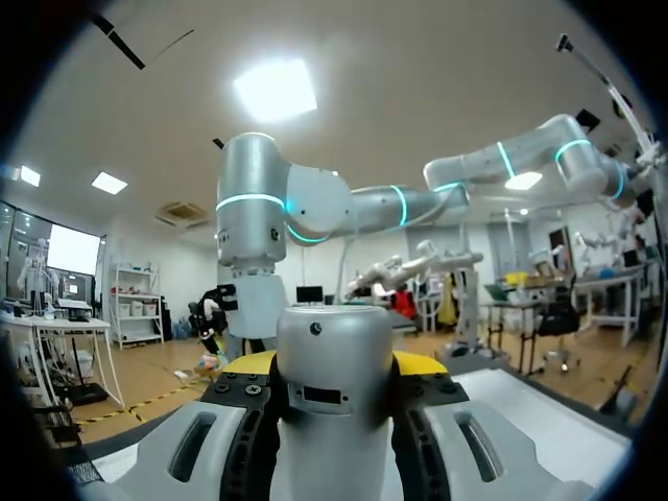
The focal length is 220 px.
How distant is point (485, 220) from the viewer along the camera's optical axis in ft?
14.160

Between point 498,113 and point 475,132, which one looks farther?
point 475,132

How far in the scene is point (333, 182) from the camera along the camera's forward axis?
13.08 inches

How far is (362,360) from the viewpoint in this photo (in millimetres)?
72

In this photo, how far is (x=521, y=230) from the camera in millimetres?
3654

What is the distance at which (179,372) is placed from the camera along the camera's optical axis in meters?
1.994

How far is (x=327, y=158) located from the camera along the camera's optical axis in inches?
102.77

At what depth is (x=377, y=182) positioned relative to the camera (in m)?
3.275

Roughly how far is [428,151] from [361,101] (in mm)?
1229

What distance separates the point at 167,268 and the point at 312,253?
3.440m

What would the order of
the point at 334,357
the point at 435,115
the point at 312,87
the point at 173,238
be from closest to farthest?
the point at 334,357 < the point at 312,87 < the point at 435,115 < the point at 173,238

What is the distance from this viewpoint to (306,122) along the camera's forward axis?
76.71 inches

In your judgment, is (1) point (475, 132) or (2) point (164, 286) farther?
(2) point (164, 286)

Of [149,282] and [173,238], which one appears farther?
[173,238]

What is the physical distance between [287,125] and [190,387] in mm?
2954

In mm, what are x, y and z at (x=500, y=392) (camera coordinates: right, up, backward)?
(292, -244, -264)

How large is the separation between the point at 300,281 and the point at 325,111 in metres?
3.638

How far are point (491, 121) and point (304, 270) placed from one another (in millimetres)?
4381

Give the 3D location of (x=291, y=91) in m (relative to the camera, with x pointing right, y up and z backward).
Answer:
(-0.394, 1.386, -1.422)

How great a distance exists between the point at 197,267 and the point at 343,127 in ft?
15.458

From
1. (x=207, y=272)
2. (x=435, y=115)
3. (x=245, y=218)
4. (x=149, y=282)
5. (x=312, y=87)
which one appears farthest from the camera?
(x=207, y=272)

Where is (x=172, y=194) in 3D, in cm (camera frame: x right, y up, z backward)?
(-270.4, 103.4, -273.9)

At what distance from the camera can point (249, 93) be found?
1341 millimetres
